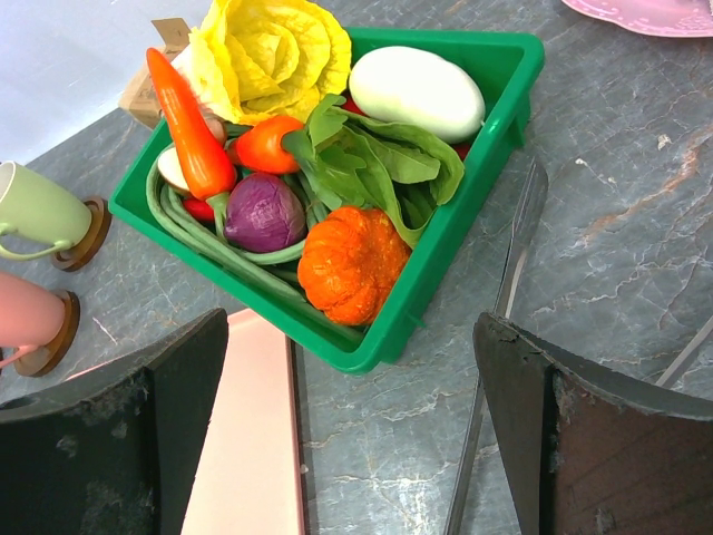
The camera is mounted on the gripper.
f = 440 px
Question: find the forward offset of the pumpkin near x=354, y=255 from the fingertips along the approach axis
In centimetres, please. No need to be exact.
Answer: 9

